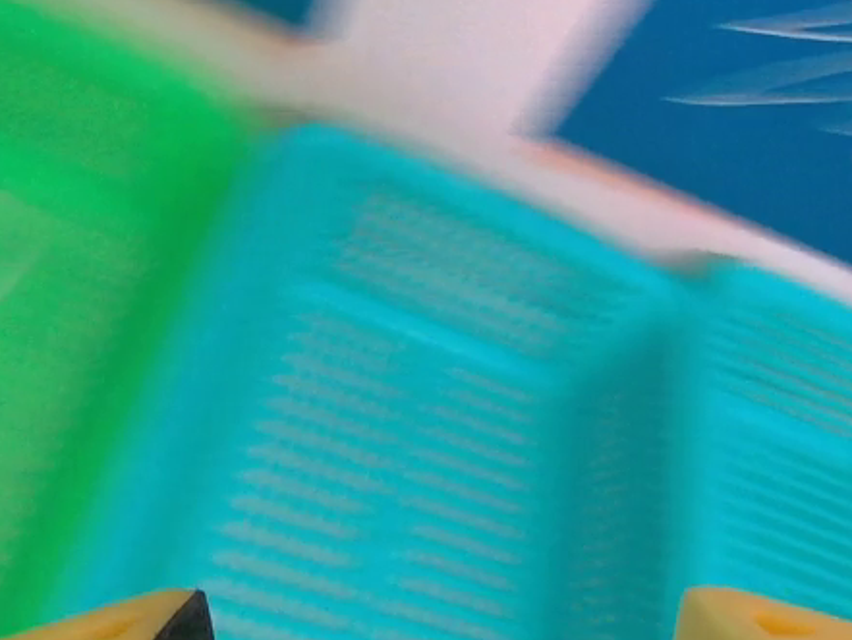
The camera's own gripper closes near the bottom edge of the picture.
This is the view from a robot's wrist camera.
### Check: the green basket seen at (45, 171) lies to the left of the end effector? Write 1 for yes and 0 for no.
1

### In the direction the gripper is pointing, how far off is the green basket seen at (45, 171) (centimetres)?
Around 35.6 cm to go.

